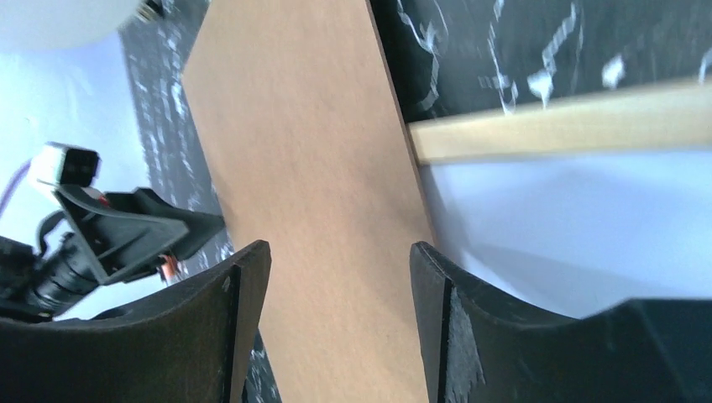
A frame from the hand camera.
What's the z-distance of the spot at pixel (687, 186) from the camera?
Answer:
I'd estimate 10.0 centimeters.
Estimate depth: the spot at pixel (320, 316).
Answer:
It's 27.7 centimeters away.
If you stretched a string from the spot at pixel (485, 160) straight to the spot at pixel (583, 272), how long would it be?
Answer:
~5.3 centimeters
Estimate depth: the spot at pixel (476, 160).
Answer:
The camera is 14.7 centimeters from the spot at pixel (476, 160).
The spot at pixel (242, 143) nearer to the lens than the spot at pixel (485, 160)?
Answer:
no
